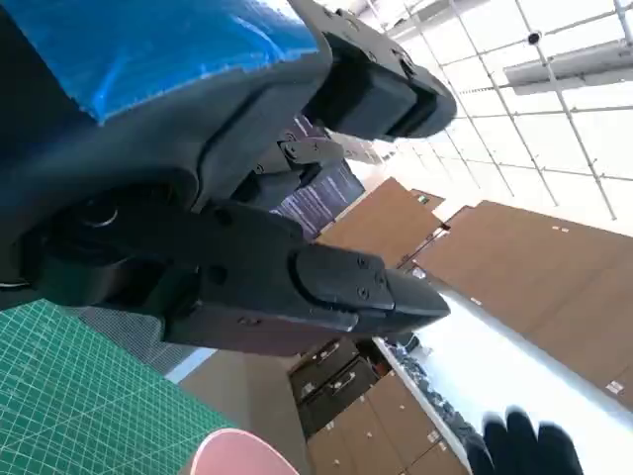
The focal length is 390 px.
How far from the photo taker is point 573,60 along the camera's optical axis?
2715 millimetres

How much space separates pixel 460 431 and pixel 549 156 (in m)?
2.551

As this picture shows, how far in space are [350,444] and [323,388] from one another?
58.7cm

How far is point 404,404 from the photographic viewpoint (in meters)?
2.443

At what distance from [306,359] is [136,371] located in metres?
3.039

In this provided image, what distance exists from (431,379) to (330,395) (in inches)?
29.16

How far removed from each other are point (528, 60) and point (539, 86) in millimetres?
221

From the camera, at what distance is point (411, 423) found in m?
2.309

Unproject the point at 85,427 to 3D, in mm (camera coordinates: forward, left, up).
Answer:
(320, 191, -156)

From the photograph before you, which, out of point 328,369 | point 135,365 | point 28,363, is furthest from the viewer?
point 328,369

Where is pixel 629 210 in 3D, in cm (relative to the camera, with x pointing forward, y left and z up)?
(303.6, -248.5, 23.4)

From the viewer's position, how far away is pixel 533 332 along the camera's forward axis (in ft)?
7.464

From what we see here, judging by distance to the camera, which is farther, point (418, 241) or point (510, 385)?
point (418, 241)

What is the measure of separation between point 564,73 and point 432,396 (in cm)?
250.1

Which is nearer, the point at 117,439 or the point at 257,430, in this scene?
the point at 117,439

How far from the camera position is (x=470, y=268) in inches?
118.93

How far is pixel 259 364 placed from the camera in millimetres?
3064

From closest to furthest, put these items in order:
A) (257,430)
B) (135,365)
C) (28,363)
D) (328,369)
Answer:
1. (28,363)
2. (135,365)
3. (257,430)
4. (328,369)

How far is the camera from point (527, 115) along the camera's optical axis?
3.417 metres

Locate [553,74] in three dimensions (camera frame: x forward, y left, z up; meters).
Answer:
(2.887, -1.791, 1.242)

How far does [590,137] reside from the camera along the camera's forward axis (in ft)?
9.856

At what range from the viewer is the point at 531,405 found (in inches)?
85.58
